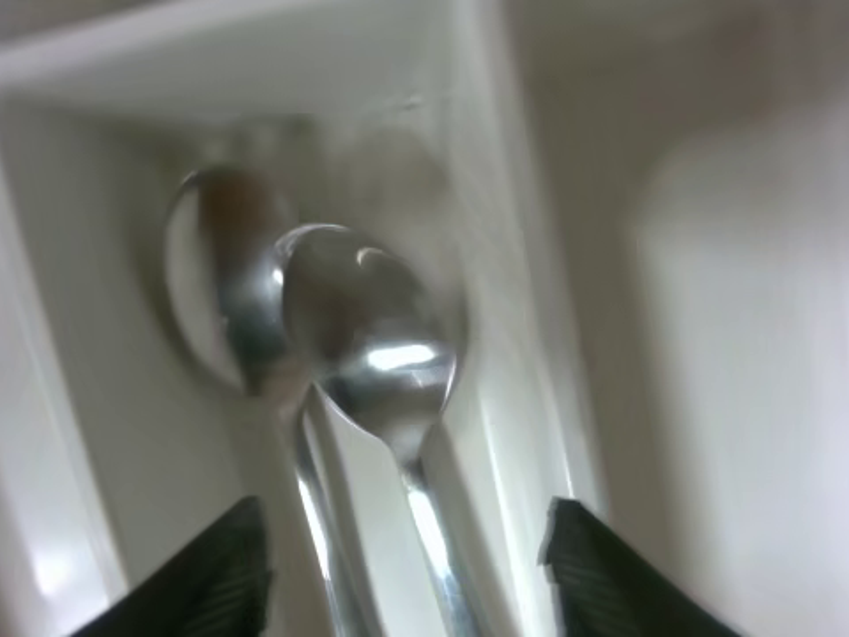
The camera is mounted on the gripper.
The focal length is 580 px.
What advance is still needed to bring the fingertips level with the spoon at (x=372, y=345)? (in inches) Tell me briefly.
The along-axis distance from the fingertips to the spoon at (x=372, y=345) works out to 2.4 in.
